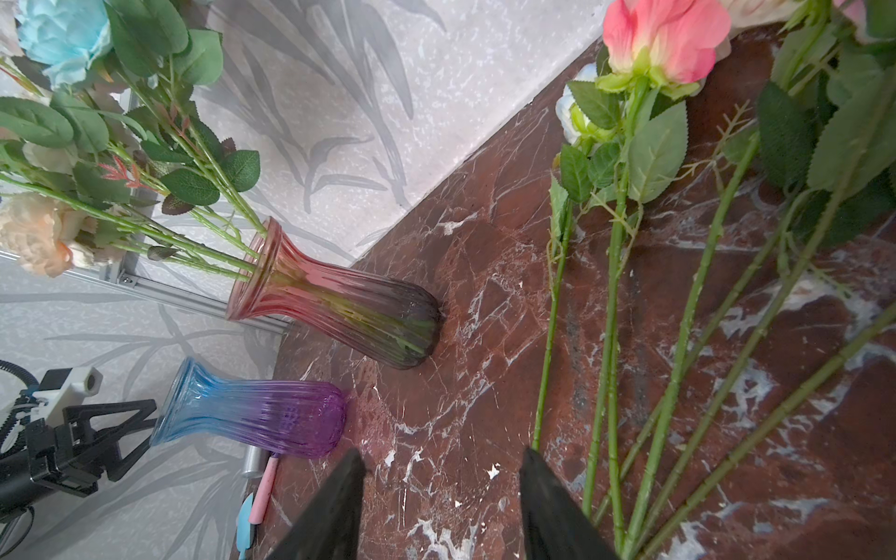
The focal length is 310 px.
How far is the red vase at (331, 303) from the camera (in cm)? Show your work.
Physical size ≈ 20.8 cm
Edges: (256, 271), (433, 347)
Size in the image = √((433 - 256)² + (347 - 271)²) = 193 px
Depth = focal length · physical size / size in the image = 310 · 20.8 / 193 = 33.4 cm
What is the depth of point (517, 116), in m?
0.43
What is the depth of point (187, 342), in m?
0.80
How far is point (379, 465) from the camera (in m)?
0.40
